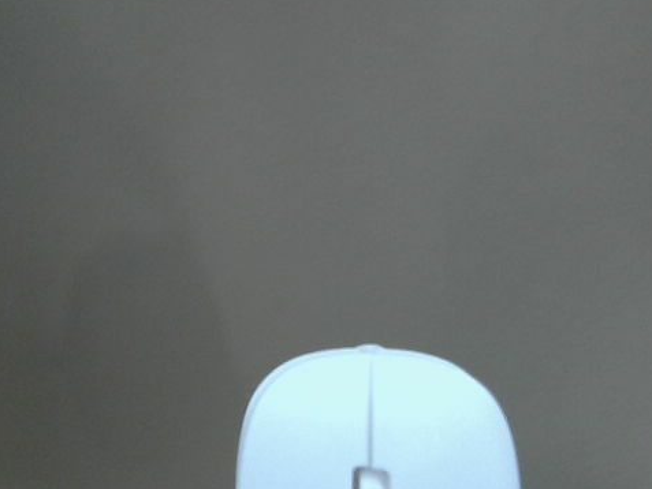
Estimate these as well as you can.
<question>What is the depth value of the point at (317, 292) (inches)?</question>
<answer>9.1 in</answer>
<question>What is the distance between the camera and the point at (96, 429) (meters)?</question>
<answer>0.219 m</answer>
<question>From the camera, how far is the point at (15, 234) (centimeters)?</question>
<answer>22.0 cm</answer>
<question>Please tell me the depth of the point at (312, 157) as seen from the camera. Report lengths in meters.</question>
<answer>0.234 m</answer>
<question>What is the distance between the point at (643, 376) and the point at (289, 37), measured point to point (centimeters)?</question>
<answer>18.7 cm</answer>
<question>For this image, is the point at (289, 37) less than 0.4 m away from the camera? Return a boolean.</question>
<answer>true</answer>
